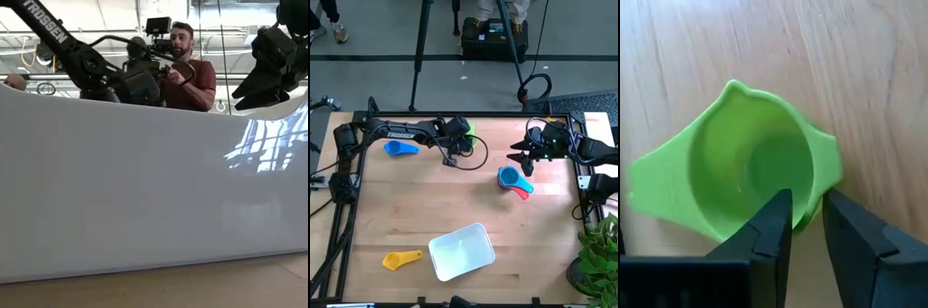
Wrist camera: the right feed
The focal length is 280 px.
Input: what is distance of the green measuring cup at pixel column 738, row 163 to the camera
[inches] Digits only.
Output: 4.9
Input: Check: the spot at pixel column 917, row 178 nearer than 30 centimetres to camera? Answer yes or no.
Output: yes
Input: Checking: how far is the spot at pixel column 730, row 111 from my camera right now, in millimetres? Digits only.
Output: 113
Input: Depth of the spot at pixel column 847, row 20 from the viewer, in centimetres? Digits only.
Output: 12.4
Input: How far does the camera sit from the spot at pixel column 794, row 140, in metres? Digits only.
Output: 0.119
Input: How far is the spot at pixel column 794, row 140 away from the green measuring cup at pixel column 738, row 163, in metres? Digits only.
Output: 0.027
